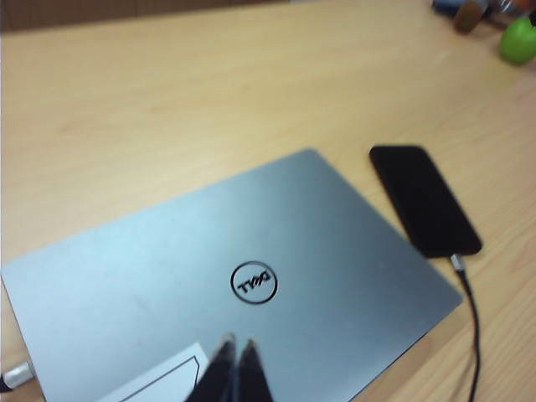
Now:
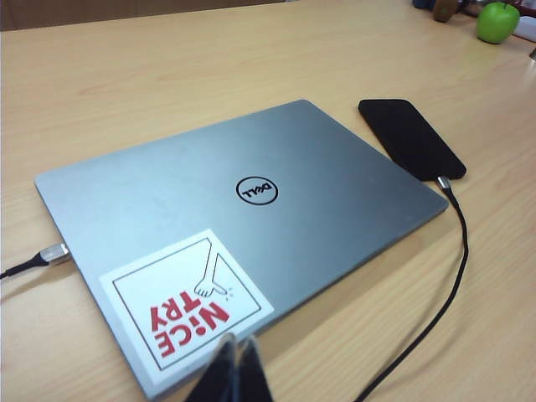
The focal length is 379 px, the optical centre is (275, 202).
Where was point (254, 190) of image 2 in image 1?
[250, 282]
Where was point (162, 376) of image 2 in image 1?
out of view
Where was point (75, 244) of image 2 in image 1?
[44, 369]
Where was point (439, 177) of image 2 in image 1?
[452, 256]
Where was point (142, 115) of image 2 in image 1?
[129, 162]
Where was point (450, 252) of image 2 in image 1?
[461, 359]
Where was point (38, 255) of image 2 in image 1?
[2, 379]
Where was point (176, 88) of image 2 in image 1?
[169, 124]
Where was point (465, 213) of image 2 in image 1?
[478, 303]
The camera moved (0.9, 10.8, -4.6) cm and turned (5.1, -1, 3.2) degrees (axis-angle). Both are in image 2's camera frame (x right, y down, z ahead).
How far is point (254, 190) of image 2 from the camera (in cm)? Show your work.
In image 1: (250, 282)
Lens distortion: small
Without the rotation = (250, 282) rotated by (-5.1, 1, -3.2) degrees = (262, 319)
Disparity in y = 319 - 190 = 129 px
Pixels from centre = 319 - 202 = 117 px
Depth = (focal length · move down - pixels from centre · move ahead) / disparity = (379 · 10.8 - 117 · (-4.6)) / 129 = (4093.2 - (-538.2)) / 129 = 4631.4 / 129 = 35.9 cm
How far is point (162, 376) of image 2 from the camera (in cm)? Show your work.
In image 1: out of view, so can't triangulate
Estimated depth ≈ 22.9 cm
